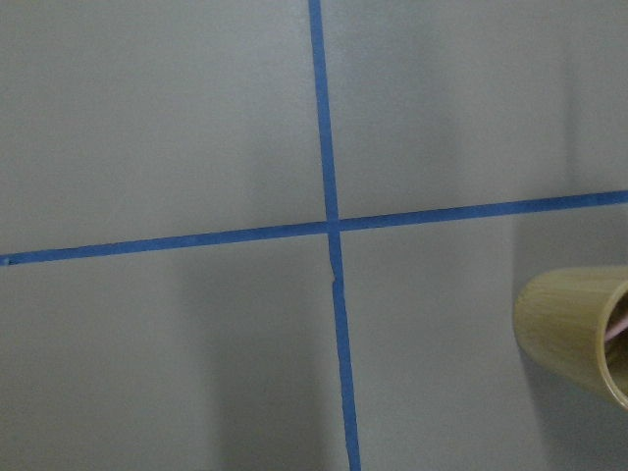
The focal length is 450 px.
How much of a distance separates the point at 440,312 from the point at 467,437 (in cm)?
9.8

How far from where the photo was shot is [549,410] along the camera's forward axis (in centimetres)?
34.8

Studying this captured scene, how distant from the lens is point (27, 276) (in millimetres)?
396

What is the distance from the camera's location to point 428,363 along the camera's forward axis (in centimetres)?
35.9

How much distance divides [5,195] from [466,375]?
16.65 inches

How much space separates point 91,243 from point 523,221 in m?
0.360

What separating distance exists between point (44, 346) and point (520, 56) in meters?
0.467

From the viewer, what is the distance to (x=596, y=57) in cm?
36.0

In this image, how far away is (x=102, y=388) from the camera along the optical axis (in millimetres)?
384

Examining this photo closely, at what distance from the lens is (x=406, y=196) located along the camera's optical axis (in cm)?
36.8

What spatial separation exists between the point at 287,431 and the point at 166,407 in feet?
0.340

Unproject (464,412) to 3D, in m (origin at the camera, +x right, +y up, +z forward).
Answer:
(0.117, -0.140, 0.354)

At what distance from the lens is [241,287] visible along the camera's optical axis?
37.7 centimetres

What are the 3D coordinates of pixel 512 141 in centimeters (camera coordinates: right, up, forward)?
(15.8, 7.4, 36.2)

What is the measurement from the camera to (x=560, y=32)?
0.363m

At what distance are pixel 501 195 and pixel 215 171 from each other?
0.235 m

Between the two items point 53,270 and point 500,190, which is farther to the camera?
point 53,270

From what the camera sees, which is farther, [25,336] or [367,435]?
[25,336]

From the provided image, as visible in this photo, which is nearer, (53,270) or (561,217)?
(561,217)

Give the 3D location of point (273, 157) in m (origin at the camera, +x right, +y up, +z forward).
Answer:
(-0.035, 0.064, 0.381)

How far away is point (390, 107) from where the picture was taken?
1.225ft
